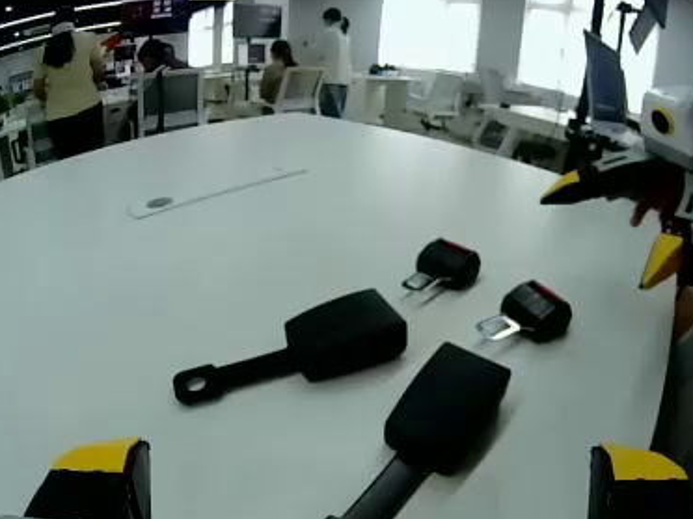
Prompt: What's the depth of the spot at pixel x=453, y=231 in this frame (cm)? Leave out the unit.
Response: 42.0

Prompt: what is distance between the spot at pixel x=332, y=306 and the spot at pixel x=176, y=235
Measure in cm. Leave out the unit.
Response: 23.2

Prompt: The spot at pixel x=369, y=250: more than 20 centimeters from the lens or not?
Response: yes

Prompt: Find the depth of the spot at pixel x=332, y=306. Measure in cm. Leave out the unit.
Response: 25.6

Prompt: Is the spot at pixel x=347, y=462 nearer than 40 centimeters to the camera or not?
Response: yes

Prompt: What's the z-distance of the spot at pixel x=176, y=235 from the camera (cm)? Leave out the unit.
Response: 39.8

